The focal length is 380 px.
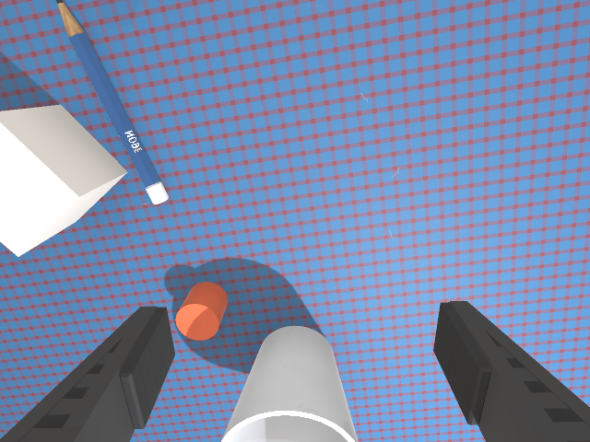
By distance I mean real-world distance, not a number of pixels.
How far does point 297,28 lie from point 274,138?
0.060 meters

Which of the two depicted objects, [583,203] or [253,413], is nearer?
[253,413]

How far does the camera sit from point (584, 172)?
223 millimetres

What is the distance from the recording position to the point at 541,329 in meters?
0.262

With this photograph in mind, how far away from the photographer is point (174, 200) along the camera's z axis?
241mm

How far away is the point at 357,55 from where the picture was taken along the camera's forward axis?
0.676ft

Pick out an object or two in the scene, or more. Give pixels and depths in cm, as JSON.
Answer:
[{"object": "block", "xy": [48, 174], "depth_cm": 18.3}, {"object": "cylinder", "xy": [202, 311], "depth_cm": 23.7}, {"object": "cup", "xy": [292, 389], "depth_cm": 20.4}, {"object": "pencil", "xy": [112, 106], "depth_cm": 21.2}]

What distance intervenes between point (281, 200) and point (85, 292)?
0.157m

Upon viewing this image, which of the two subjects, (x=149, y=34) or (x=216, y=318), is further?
(x=216, y=318)

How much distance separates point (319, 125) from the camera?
220mm

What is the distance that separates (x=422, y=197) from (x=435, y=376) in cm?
14.1

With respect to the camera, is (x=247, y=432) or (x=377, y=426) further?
(x=377, y=426)

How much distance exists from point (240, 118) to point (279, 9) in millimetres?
61

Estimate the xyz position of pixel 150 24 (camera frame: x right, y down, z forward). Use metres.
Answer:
(-0.078, -0.107, 0.205)

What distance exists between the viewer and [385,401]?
0.292 meters

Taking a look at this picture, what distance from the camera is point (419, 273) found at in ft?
0.824

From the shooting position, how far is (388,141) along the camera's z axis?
222mm

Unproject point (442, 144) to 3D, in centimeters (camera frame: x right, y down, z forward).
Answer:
(8.6, -4.5, 22.1)
